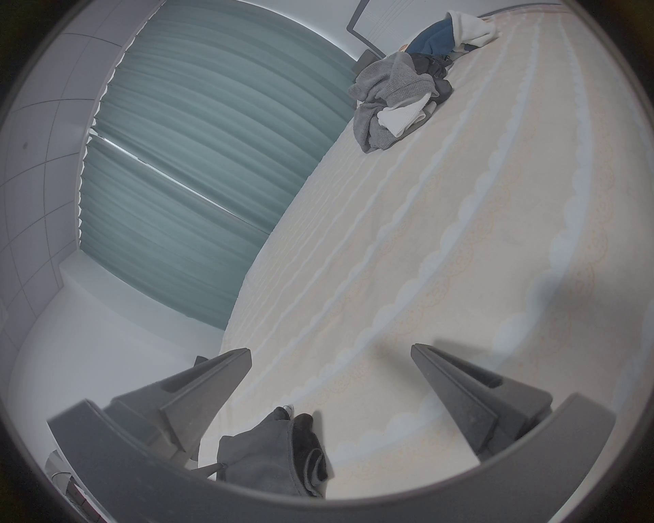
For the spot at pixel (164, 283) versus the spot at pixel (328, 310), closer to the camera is the spot at pixel (328, 310).
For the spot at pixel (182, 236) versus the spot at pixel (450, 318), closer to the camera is the spot at pixel (450, 318).
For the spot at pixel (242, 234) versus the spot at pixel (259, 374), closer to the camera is the spot at pixel (259, 374).
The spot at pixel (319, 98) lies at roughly 111.4 centimeters from the camera.
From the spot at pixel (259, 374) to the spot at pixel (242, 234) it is 153.8 centimeters.
